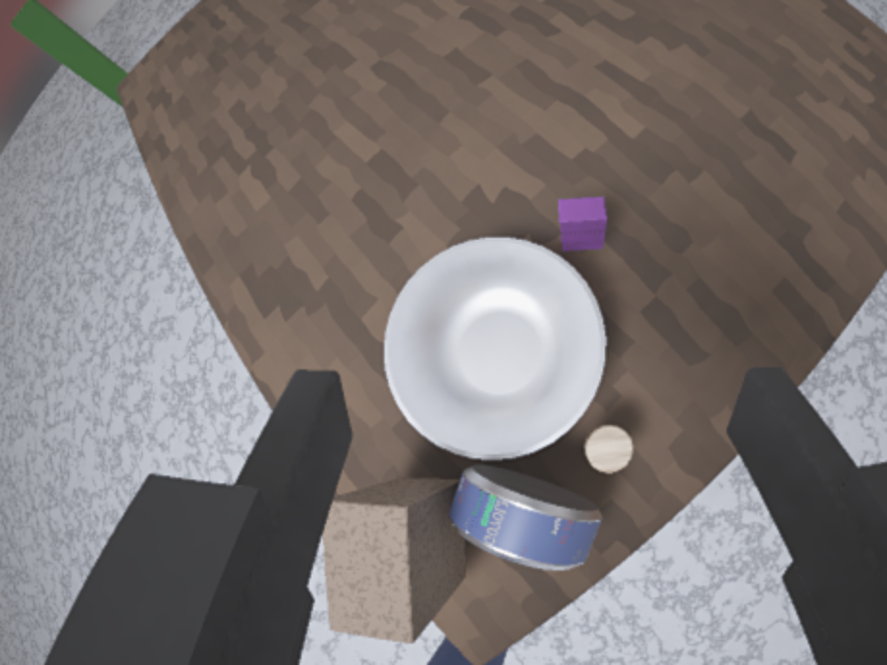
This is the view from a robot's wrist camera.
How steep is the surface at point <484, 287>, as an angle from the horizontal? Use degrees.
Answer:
38 degrees
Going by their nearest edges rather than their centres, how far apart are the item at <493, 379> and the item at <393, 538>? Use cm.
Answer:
2 centimetres
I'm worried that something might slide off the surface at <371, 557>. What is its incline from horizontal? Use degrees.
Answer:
0 degrees
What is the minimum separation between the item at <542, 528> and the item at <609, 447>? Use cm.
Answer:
2 centimetres
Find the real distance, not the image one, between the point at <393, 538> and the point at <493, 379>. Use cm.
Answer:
14 centimetres
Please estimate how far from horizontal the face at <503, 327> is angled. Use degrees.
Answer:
0 degrees
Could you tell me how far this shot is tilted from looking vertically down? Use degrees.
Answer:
19 degrees
